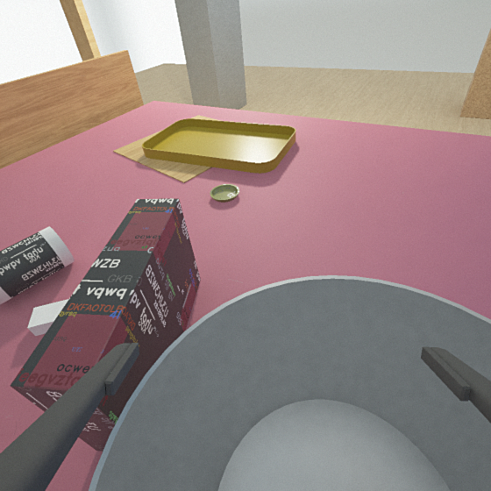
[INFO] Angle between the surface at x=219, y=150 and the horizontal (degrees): 0
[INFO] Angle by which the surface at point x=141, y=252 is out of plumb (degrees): 90
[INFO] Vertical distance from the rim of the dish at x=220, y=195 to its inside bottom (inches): 0.3
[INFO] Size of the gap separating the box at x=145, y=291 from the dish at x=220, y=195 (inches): 6.9
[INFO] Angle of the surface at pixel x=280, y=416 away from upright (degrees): 90
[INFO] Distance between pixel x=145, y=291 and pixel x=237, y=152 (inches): 19.4
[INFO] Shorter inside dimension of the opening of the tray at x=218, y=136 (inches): 7.3
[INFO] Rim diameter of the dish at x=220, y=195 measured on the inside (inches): 1.9
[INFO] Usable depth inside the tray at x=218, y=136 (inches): 0.8
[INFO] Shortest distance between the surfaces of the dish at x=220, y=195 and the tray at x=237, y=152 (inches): 2.4
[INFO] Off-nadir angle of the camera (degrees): 49
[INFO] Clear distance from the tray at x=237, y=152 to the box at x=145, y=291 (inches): 11.1
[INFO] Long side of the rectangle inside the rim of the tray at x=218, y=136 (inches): 12.5
